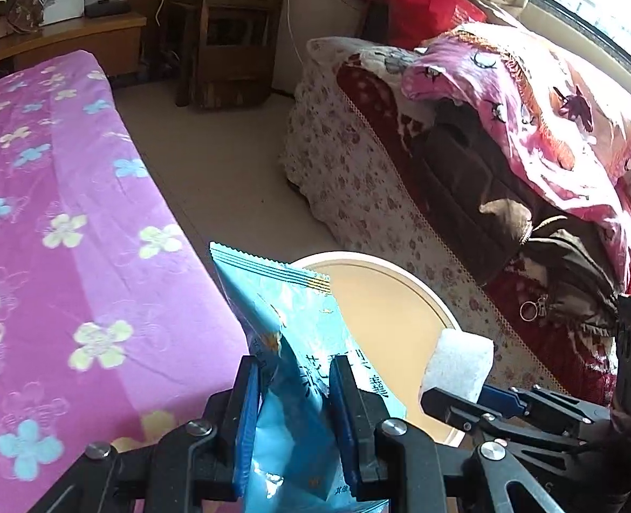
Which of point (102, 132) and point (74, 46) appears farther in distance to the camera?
point (74, 46)

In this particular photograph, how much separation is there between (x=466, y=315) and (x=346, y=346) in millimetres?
552

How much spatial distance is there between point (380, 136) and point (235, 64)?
87.4 cm

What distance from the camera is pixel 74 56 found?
417 mm

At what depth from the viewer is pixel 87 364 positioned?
0.15 m

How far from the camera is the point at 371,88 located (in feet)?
2.00

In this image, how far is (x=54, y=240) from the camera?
0.634ft

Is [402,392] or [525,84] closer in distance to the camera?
[402,392]

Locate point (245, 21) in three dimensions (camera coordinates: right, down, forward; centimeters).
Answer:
(-28.5, -106.0, 119.0)

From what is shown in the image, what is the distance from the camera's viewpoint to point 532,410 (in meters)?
0.17

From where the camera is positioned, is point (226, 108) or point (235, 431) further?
point (226, 108)

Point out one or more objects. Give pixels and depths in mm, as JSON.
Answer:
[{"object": "pink flowered cloth", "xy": [11, 245], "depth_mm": 176}, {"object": "wooden shelf", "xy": [232, 13], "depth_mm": 1044}, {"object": "light blue snack bag", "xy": [299, 385], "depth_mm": 105}]

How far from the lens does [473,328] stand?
1.938 feet

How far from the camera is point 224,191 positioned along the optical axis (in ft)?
3.11

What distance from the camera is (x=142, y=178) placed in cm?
26.5

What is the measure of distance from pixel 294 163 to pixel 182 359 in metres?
0.85

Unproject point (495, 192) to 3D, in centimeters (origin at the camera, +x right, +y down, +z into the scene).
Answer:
(31.3, -11.4, 50.9)

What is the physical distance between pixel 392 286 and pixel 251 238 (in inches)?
20.72
